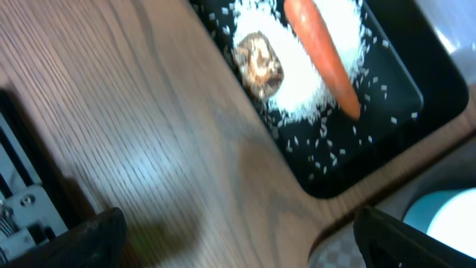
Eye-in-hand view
Cropping away the half of the image without the part of the black tray @ column 432, row 82, which half would be kept, right or left? -> Right.
To group a napkin with the black tray @ column 432, row 82, which side of the photo, right or left, should it be placed on? -> Right.
A stop to keep the carrot from being shoved away by the gripper should go on which side of the carrot, right or left, in the camera's view? -> Right.
